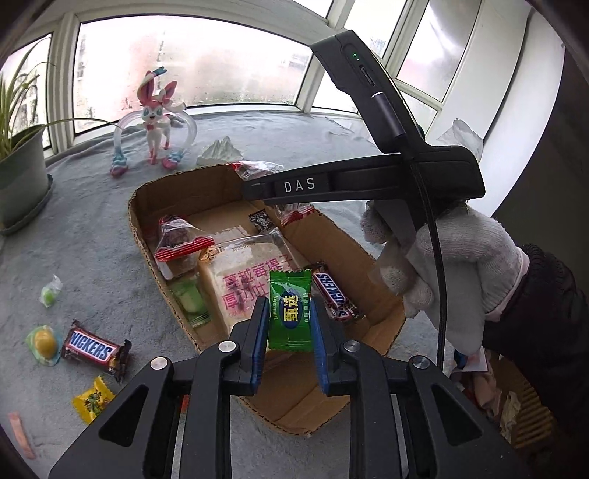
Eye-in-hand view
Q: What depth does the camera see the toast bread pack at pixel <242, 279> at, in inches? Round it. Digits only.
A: 7
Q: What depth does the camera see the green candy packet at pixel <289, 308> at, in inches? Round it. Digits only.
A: 5
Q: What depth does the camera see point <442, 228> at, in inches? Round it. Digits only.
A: 3
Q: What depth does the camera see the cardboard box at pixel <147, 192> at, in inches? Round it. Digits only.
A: 8
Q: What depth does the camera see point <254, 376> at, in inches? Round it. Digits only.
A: 3
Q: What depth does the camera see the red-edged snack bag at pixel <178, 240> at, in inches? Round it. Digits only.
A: 7
